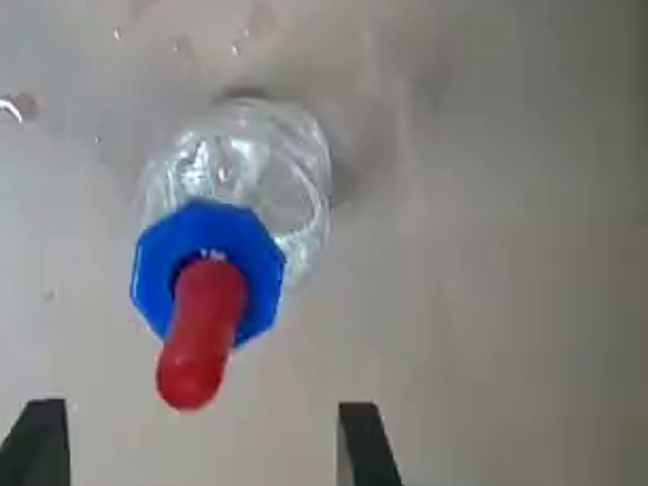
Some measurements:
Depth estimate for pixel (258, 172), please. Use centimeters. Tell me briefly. 21.8 centimeters.
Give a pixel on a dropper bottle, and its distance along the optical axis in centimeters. (260, 168), 22.1 centimeters
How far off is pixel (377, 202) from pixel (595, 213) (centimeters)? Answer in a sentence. It comes to 7.4 centimeters.
